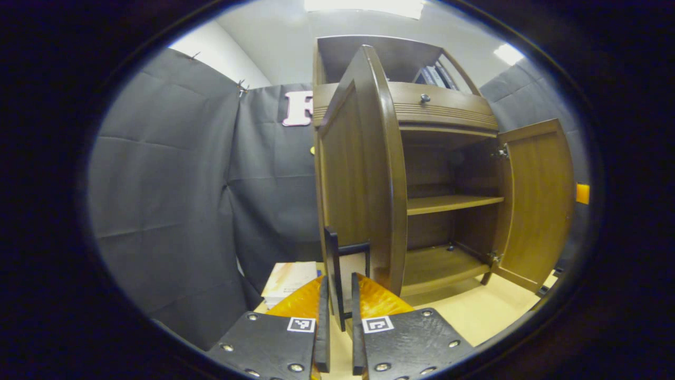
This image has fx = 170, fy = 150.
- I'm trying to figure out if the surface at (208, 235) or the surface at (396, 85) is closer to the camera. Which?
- The surface at (396, 85).
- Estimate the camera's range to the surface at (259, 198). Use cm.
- 93.7 centimeters.
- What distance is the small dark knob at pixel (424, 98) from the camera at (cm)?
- 34.3 centimeters.
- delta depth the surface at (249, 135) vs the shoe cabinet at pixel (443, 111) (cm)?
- 60.7 centimeters.
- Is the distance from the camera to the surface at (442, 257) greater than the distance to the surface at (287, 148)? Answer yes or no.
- No.
